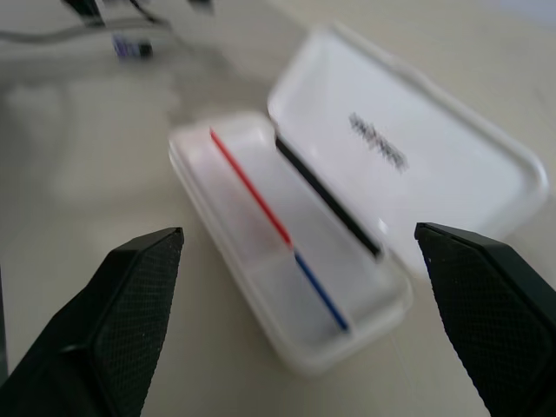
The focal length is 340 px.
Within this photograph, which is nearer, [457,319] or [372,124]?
[457,319]

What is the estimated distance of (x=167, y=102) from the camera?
0.33 m

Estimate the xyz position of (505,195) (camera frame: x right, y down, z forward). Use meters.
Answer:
(0.123, -0.007, 0.181)

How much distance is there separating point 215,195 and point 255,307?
90mm

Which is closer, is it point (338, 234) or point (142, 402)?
point (142, 402)

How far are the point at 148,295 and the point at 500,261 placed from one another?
0.07 metres

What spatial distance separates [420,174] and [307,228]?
0.259ft

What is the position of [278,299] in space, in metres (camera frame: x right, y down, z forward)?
(0.003, 0.052, 0.195)

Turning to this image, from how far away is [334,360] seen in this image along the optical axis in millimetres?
173

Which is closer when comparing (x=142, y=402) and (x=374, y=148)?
(x=142, y=402)

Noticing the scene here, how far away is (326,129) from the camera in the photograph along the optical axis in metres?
0.26

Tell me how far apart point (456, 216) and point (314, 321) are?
10.1cm

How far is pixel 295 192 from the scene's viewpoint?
9.97 inches

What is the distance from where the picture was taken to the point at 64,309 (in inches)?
2.40

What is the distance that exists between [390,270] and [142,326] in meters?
0.17

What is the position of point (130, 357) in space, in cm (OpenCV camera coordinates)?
(-2.7, 2.8, 6.5)

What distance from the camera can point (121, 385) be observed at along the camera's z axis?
0.202 ft

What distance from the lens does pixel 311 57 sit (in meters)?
0.27

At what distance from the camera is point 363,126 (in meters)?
0.24

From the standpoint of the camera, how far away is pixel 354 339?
0.596 feet
